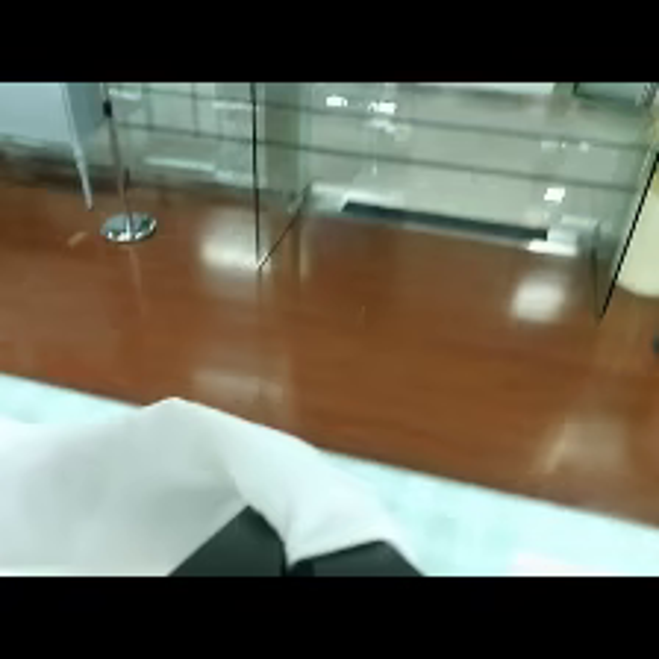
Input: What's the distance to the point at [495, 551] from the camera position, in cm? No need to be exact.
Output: That's 83cm.
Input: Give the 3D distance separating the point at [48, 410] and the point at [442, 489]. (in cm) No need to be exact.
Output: Somewhere around 60cm.
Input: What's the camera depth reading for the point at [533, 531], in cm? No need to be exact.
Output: 85cm, roughly.
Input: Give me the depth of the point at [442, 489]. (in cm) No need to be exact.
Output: 91cm from the camera.
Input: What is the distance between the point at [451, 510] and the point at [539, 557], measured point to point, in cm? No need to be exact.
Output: Approximately 12cm.
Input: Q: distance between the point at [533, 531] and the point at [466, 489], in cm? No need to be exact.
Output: Just about 10cm.
